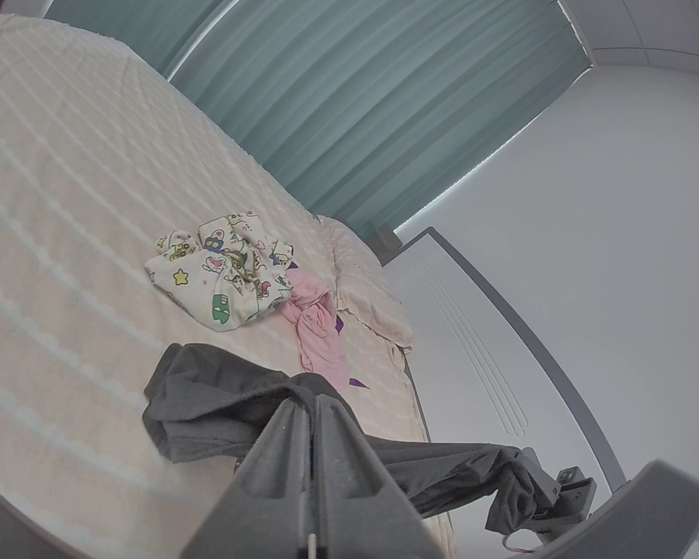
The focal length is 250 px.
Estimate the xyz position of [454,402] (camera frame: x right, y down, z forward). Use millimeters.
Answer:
(339, 384, 729)

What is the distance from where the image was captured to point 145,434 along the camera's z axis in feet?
0.599

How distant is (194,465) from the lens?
20.7 cm

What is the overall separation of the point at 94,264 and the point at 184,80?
1605 mm

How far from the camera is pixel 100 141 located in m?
0.312

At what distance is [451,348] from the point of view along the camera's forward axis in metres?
0.868

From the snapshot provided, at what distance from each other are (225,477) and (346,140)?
1631 millimetres

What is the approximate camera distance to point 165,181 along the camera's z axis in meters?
0.441

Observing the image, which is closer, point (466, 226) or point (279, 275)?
point (279, 275)

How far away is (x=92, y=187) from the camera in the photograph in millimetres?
262

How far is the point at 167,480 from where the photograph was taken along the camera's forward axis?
6.70 inches

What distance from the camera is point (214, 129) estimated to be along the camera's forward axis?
915 millimetres

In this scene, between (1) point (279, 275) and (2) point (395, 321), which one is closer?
(1) point (279, 275)

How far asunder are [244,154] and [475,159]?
4.924 feet

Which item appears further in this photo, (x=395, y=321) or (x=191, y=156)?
(x=395, y=321)

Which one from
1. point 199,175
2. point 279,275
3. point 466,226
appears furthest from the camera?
point 466,226

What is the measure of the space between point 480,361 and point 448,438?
26.0 centimetres

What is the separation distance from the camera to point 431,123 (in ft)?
4.629

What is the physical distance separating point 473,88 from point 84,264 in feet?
6.532

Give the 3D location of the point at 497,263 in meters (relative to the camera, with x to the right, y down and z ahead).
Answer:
(0.627, -0.065, 0.989)

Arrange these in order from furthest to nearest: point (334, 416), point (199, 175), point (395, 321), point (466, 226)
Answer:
point (466, 226), point (395, 321), point (199, 175), point (334, 416)

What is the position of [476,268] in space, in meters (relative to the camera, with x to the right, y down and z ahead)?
(0.559, -0.044, 1.051)

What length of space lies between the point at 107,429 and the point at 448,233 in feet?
4.848
